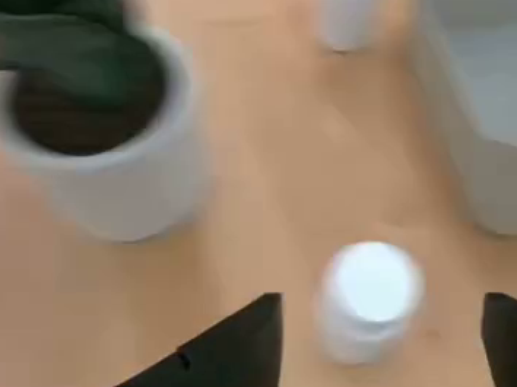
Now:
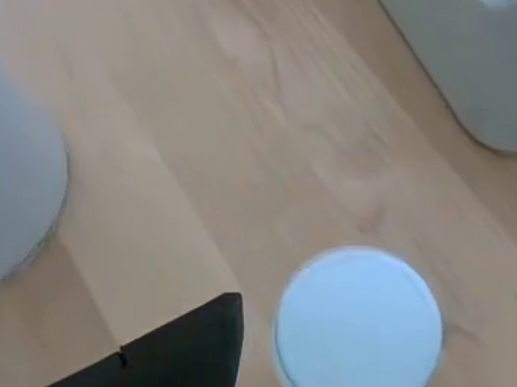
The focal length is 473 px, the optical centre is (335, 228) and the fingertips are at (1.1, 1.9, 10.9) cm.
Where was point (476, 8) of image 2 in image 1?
[478, 139]
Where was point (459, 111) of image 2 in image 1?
[467, 199]
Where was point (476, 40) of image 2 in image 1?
[477, 158]
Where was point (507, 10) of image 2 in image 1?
[493, 147]
